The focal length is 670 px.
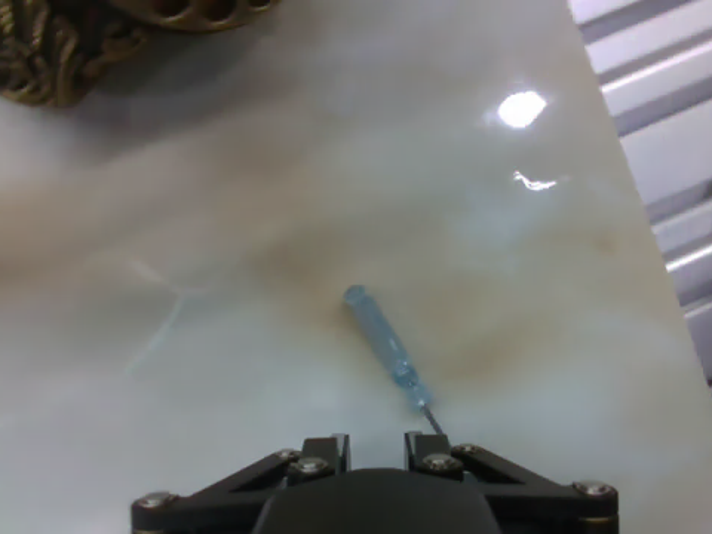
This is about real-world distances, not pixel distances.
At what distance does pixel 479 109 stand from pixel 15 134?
0.177 metres

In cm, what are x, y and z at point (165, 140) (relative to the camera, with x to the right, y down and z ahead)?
(-7.3, -4.9, 26.0)

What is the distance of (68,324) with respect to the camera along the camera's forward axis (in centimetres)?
26.4

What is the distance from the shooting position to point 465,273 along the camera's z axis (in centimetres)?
27.4

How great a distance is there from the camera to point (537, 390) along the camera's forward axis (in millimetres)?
281

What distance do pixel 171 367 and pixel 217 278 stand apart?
0.129 feet

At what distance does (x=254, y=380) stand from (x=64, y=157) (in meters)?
0.111

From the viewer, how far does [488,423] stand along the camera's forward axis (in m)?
0.280

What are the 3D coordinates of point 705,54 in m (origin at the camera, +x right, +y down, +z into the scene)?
(0.146, -0.089, 0.274)

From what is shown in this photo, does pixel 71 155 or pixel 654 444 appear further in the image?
pixel 654 444

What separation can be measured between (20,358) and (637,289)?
249mm

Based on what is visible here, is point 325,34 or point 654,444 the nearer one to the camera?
point 325,34

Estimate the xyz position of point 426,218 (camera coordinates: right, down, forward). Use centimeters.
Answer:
(2.9, -2.0, 27.1)

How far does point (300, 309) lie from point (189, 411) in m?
0.060

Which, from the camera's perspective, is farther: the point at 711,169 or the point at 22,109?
the point at 711,169

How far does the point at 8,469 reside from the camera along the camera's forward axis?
0.267m

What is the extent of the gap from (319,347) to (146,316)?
6.9cm

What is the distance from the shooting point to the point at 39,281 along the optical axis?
10.30 inches

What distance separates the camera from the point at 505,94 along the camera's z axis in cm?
26.9

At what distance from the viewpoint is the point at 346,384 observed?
27.4 cm

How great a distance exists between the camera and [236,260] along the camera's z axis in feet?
0.874
